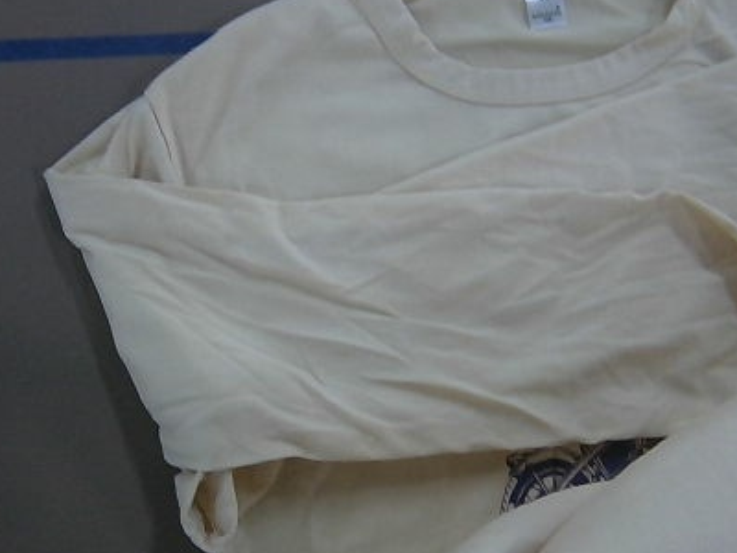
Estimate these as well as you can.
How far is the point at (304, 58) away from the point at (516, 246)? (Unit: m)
0.133

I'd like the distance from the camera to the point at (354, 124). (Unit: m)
0.404

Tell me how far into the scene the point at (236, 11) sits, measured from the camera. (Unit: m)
0.403

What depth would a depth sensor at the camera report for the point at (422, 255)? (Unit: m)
0.394

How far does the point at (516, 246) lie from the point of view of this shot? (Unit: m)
0.405

